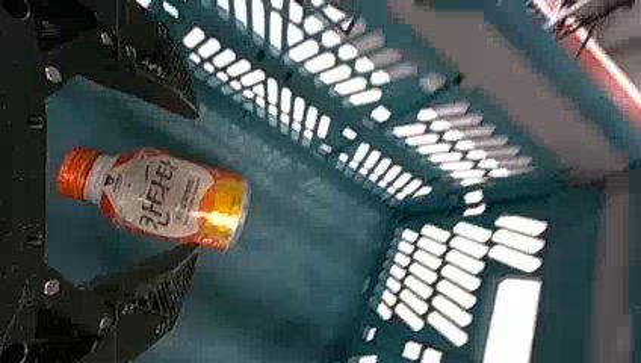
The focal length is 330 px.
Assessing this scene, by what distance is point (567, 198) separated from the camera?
0.220 meters

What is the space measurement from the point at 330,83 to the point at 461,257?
0.180 meters

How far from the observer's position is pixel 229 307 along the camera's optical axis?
314 mm

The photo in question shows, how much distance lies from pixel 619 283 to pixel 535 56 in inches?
4.97

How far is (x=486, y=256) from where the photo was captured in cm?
25.7

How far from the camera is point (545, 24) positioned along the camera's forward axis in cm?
15.5

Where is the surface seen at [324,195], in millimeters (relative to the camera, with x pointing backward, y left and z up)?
(-363, -4, -17)

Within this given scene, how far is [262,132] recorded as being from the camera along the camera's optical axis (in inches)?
13.49

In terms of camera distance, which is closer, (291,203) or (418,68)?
(418,68)

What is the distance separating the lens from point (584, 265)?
0.189m

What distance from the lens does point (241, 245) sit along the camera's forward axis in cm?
32.5

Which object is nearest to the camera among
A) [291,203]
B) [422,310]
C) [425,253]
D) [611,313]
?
[611,313]

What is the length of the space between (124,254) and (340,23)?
0.262 metres

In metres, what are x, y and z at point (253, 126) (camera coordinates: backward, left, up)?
(-0.341, 0.070, 0.056)

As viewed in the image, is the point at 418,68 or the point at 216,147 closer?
the point at 418,68

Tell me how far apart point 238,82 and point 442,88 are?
174 mm

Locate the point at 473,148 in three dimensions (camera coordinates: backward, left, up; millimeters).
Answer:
(-237, -111, 23)

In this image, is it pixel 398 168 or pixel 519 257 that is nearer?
pixel 519 257

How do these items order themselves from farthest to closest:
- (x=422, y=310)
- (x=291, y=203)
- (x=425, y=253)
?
(x=291, y=203) → (x=425, y=253) → (x=422, y=310)

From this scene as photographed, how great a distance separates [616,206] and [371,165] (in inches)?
7.23

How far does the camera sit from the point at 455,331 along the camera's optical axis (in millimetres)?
243

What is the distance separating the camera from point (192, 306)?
0.995 ft

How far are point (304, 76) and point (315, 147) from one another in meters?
0.102
